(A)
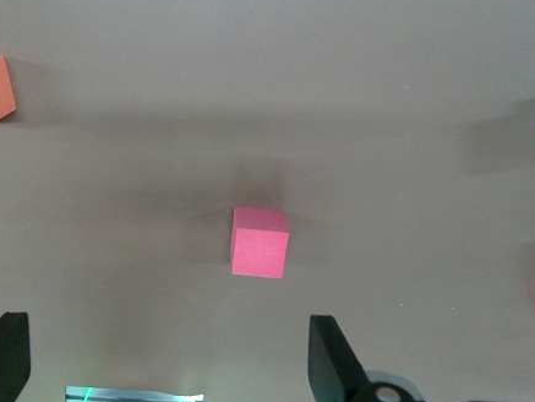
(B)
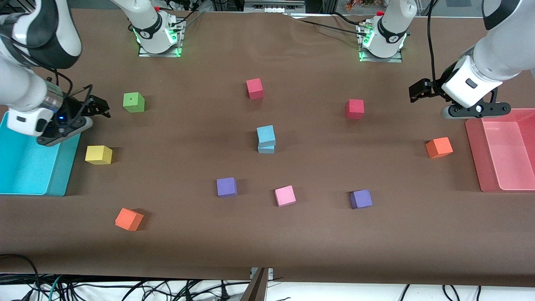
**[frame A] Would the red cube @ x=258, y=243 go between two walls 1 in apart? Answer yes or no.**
no

